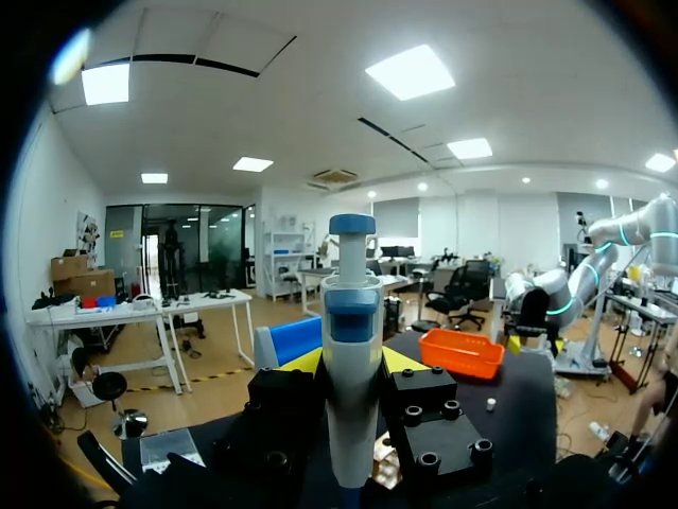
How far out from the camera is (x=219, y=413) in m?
1.157

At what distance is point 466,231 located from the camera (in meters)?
4.781

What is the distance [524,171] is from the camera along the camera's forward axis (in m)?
2.726

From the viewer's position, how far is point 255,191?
17.270ft

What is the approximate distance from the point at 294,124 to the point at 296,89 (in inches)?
27.64

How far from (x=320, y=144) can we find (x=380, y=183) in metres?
2.010

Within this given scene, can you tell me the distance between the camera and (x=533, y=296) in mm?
335

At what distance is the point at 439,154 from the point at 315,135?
6.382 ft

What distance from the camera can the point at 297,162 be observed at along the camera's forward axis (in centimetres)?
372.6

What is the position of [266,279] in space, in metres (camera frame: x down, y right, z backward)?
(0.560, -1.656, -4.971)

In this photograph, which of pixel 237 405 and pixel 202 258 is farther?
pixel 202 258

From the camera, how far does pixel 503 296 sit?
1541 mm

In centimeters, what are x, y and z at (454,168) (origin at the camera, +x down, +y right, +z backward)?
(-160.6, 207.8, -350.9)

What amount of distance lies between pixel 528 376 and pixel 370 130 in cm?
291.9

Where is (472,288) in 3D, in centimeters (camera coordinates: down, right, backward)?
(49.8, 198.5, -290.9)

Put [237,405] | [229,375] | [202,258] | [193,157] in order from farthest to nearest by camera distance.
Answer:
1. [202,258]
2. [193,157]
3. [229,375]
4. [237,405]

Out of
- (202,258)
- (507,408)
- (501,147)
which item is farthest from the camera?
(202,258)

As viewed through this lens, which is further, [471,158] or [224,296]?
[471,158]

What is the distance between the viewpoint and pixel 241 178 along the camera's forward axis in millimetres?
4348

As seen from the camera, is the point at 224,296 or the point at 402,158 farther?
the point at 402,158

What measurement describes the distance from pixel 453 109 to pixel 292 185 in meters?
4.065

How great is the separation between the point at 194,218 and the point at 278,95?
4.469 meters

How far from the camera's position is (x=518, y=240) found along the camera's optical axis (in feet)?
12.766
